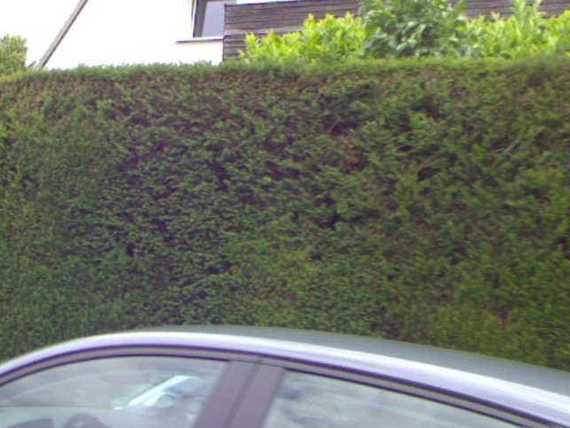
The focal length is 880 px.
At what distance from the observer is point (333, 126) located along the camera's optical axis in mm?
5408

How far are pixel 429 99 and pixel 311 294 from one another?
123 centimetres

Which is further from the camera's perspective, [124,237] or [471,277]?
[124,237]

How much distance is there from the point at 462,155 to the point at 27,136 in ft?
9.82

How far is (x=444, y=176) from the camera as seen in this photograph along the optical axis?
511 cm

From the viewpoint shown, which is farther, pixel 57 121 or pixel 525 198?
pixel 57 121

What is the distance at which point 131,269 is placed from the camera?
224 inches

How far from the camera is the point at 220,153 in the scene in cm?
557

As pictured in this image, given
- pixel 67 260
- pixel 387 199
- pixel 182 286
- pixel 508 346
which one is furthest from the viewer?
pixel 67 260

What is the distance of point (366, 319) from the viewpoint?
507 cm

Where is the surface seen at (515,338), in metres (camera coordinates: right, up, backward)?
(1.17, -0.62, -4.73)

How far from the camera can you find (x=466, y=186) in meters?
5.03

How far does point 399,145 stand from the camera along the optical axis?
5186 millimetres

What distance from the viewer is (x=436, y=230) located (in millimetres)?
4939

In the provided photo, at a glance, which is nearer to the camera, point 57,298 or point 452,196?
point 452,196

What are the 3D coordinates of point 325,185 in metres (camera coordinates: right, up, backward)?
(0.22, 0.15, -5.21)

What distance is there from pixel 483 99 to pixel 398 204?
0.69 metres

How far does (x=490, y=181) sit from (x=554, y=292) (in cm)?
65

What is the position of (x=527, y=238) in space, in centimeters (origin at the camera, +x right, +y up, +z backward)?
(122, -13, -476)

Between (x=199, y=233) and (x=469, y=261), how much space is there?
1.63 meters

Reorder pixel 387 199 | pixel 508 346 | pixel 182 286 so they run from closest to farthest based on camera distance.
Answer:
1. pixel 508 346
2. pixel 387 199
3. pixel 182 286

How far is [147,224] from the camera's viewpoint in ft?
18.5

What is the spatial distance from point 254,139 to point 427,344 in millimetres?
1593
